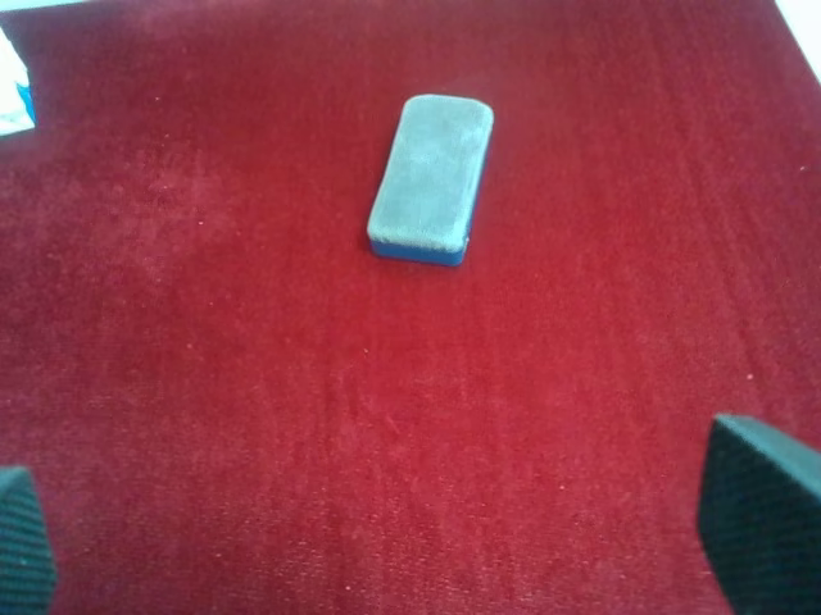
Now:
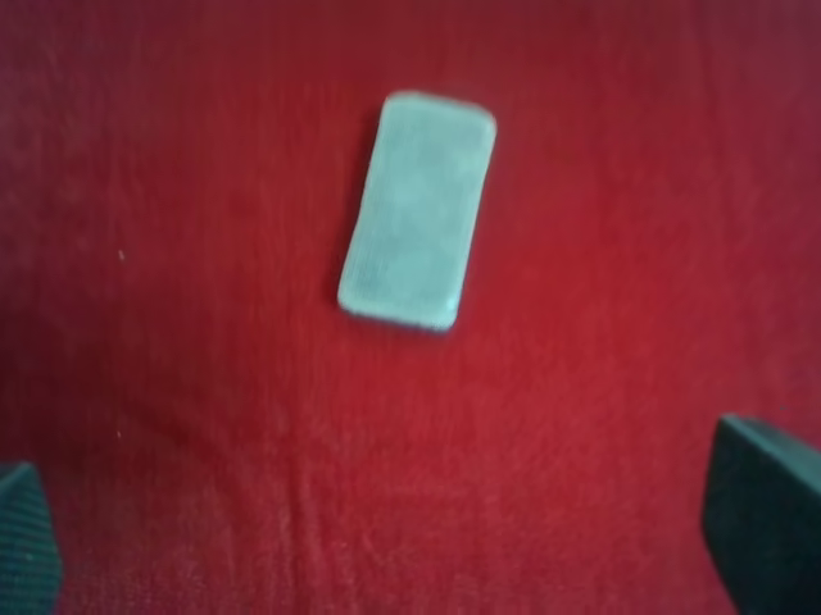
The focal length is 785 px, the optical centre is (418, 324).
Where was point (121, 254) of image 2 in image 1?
[199, 222]
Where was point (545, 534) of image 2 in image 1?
[546, 413]
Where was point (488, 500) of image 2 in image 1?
[495, 388]
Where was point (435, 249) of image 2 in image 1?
[444, 192]
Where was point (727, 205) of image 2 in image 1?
[695, 167]
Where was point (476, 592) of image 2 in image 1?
[486, 459]
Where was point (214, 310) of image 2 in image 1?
[270, 257]
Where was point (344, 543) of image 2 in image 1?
[371, 423]
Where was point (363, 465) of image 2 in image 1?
[388, 364]
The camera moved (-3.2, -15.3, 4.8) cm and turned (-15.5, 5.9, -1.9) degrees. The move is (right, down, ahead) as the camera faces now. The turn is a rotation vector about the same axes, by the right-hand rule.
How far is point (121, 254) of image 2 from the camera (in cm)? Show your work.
Same point in image 1: (199, 222)
Lens distortion: small
Corrected for the turn = (199, 222) rotated by (15.5, -5.9, 1.9) degrees = (95, -26)
Shift in y = -26 - 254 = -280 px
Pixels from centre = -26 - 324 = -350 px
Depth = (focal length · move down - pixels from centre · move ahead) / shift = (785 · (-15.3) - (-350) · 4.8) / (-280) = (-12010.5 - (-1680)) / (-280) = -10330.5 / (-280) = 36.9 cm
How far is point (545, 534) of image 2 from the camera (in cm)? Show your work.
Same point in image 1: (546, 413)
Lens distortion: small
Corrected for the turn = (546, 413) rotated by (15.5, -5.9, 1.9) degrees = (465, 202)
Shift in y = 202 - 534 = -332 px
Pixels from centre = 202 - 324 = -122 px
Depth = (focal length · move down - pixels from centre · move ahead) / shift = (785 · (-15.3) - (-122) · 4.8) / (-332) = (-12010.5 - (-585.6)) / (-332) = -11424.9 / (-332) = 34.4 cm
